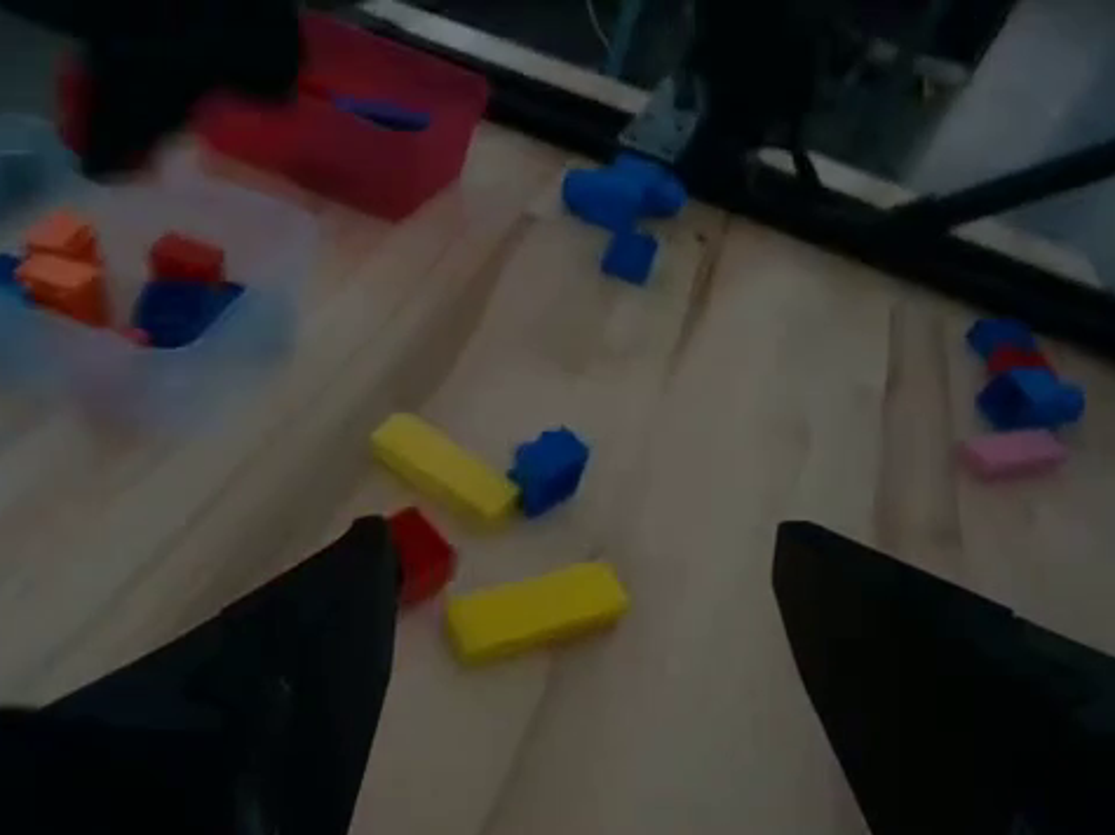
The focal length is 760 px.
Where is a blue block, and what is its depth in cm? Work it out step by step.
Position in the image: (548, 465)
Endpoints: (518, 486), (587, 451)
Size in pixels = sqrt((587 - 518)^2 + (486 - 451)^2) = 77 px
True size: about 3.6 cm
Distance from the camera = focal length * true size / size in pixels = 760 * 3.6 / 77 = 35.5 cm
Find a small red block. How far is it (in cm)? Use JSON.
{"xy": [419, 557], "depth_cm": 31.0}
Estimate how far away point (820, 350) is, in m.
0.514
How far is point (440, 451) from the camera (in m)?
0.362
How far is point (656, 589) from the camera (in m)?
0.351
